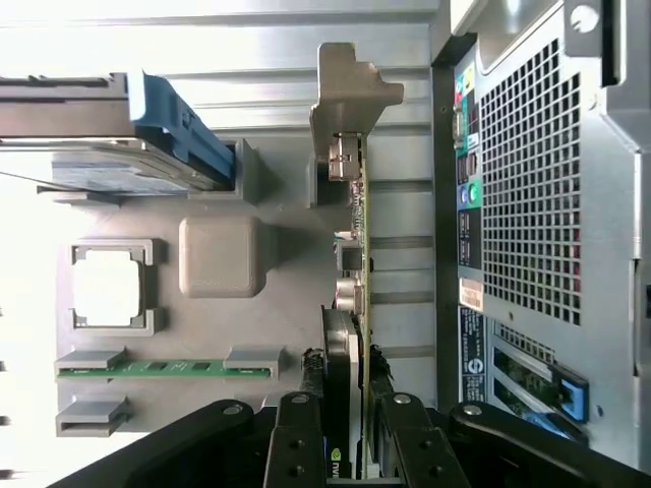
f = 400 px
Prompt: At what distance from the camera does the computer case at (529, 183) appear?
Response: 17.9 cm.

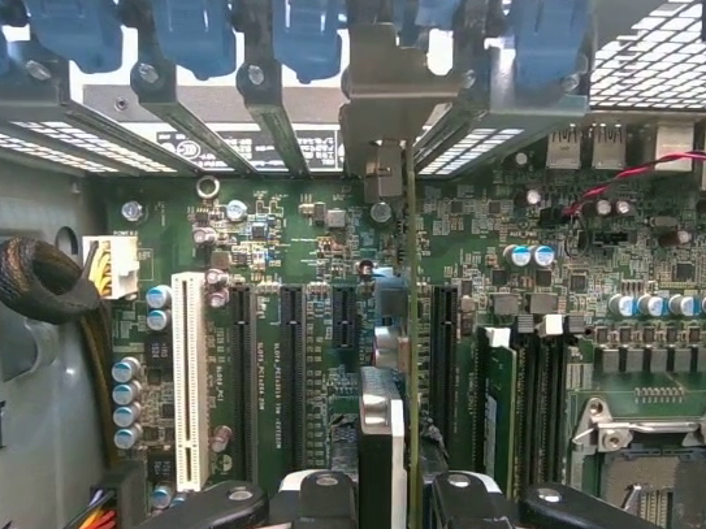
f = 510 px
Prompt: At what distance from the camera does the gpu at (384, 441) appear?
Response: 11.9 cm.

